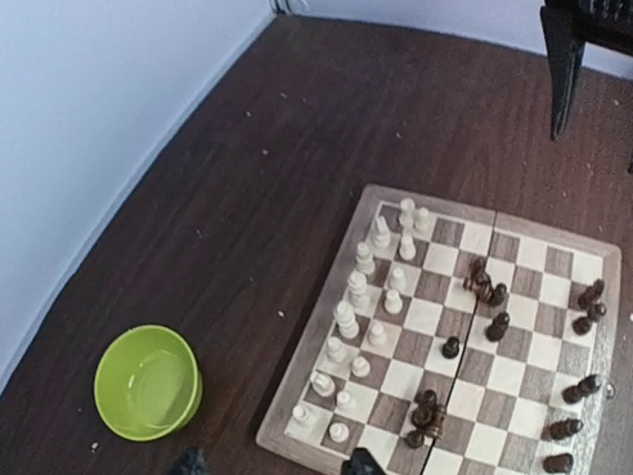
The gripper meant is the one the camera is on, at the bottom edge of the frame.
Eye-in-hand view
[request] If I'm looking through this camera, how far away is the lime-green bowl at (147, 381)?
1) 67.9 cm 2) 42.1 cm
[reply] 2
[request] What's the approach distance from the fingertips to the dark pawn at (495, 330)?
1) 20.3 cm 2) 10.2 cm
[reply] 1
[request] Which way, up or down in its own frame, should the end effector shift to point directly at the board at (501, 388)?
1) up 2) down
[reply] 2
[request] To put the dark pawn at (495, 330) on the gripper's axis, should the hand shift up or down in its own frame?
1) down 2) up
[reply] 1
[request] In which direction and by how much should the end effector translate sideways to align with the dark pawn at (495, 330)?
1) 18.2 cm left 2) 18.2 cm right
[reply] 2
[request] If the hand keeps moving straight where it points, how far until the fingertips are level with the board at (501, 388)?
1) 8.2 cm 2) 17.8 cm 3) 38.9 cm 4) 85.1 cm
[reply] 2
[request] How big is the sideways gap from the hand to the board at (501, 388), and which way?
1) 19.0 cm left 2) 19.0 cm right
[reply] 2
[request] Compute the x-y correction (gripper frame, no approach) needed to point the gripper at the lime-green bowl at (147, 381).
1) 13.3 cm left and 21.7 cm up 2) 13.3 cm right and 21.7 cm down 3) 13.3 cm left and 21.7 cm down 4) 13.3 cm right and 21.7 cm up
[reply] 3
